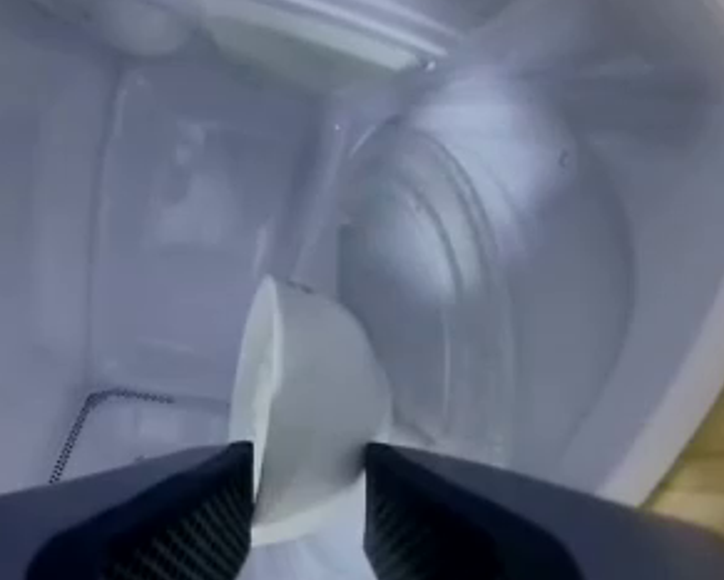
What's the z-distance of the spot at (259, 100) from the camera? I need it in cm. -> Looks like 25.5 centimetres.
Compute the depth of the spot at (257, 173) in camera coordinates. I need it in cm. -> It's 28.3 centimetres away.
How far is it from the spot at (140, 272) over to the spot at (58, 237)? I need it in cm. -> My estimate is 7.6 centimetres.
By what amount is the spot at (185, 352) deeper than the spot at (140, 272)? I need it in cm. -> by 4.4 centimetres
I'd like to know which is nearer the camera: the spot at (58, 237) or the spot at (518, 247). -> It's the spot at (518, 247).
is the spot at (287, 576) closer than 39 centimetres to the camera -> yes
